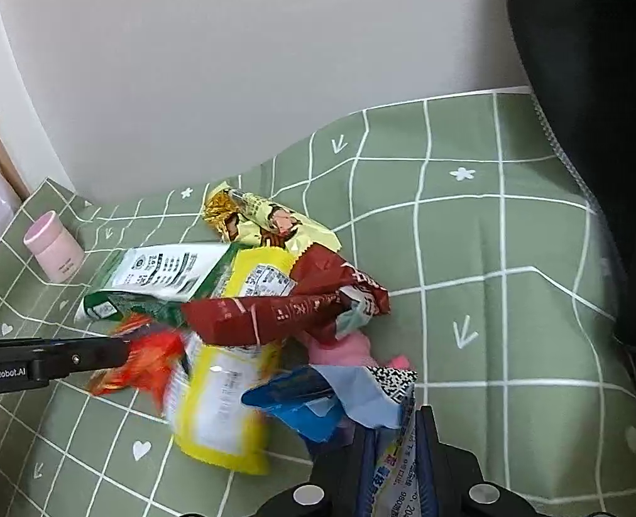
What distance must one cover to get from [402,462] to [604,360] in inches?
4.25

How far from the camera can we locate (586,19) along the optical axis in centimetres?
13.2

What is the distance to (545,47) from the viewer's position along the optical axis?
0.511 ft

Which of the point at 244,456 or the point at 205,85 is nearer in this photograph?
the point at 244,456

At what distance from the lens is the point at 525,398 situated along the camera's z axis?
0.131 m

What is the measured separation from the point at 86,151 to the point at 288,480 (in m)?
0.430

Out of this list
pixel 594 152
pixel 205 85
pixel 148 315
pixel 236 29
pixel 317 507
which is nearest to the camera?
pixel 317 507

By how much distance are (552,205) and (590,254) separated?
1.26 inches

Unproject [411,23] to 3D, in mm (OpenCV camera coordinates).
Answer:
(53, -161, 223)

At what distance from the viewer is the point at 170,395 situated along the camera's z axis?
0.637 feet

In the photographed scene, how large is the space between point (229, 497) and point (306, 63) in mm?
285

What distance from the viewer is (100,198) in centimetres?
44.7

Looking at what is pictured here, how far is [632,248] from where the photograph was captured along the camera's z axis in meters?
0.144

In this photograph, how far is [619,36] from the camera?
122mm

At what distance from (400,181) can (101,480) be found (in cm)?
26.1

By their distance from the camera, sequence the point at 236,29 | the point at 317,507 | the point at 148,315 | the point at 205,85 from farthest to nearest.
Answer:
the point at 205,85
the point at 236,29
the point at 148,315
the point at 317,507

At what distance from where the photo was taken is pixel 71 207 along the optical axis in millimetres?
417

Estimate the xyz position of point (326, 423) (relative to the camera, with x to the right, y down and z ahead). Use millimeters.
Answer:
(1, 48, 106)

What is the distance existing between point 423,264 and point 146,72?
0.305 meters

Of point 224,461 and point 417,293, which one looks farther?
point 417,293

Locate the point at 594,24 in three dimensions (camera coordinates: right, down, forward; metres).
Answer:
(0.124, -0.125, 0.130)

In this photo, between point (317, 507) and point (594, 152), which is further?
point (594, 152)

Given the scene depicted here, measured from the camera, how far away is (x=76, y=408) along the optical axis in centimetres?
23.3
